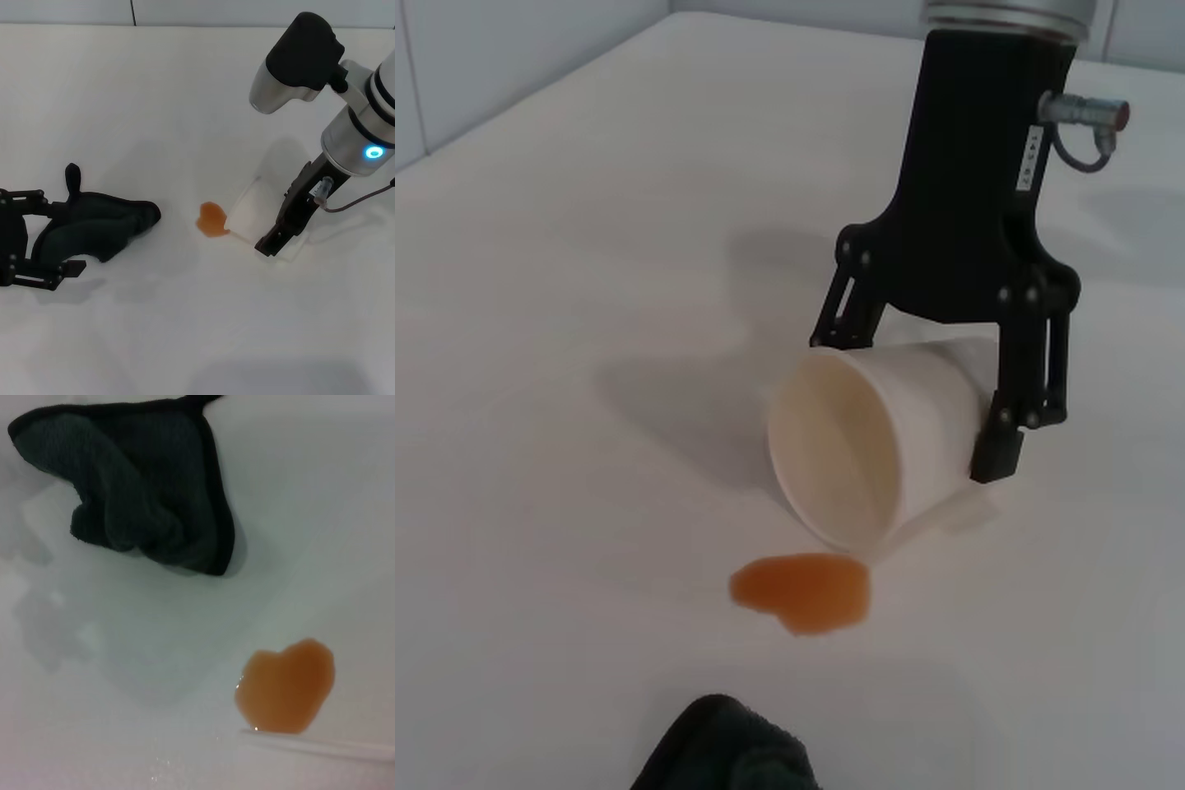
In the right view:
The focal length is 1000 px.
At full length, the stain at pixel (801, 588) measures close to 4.8 centimeters.
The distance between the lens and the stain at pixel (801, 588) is 34.8 centimeters.
